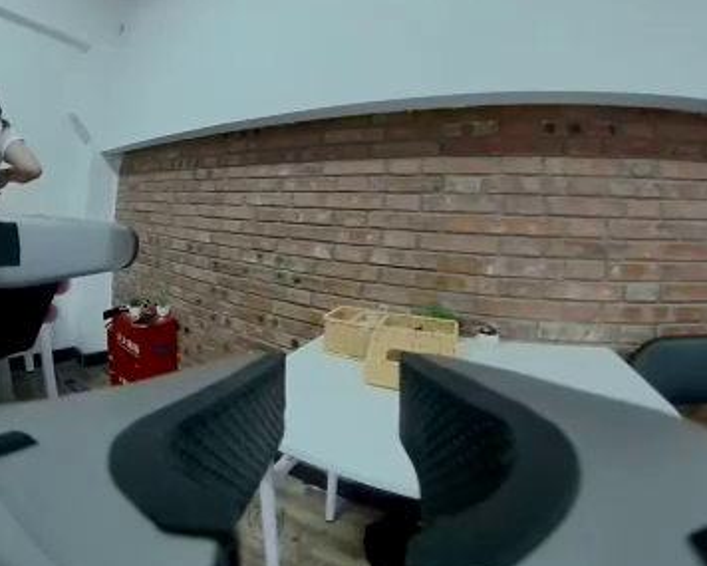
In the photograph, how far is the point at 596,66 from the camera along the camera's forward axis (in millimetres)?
505

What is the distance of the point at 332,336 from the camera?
719 mm

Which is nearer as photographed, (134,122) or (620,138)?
(620,138)

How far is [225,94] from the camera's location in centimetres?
94.3

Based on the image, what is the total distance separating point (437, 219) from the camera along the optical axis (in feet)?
2.847

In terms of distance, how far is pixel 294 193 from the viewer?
104.4 centimetres

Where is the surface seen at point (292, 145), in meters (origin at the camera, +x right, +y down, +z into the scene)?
(-0.228, -0.505, 1.021)

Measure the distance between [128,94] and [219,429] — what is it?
201.5cm

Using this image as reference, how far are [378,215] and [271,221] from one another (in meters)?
0.428

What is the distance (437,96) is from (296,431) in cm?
81.6

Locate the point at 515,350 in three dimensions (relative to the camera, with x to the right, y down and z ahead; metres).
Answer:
(0.431, 0.195, 0.776)

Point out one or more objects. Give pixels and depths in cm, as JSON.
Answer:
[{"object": "box", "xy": [392, 342], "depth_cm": 63.8}]

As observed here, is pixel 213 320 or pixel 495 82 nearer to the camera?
pixel 495 82

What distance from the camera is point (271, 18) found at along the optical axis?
0.823 meters

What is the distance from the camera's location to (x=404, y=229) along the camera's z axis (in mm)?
912

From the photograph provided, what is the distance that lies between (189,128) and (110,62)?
4.000 ft

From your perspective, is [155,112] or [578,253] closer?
[578,253]

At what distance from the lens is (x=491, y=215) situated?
0.808 metres
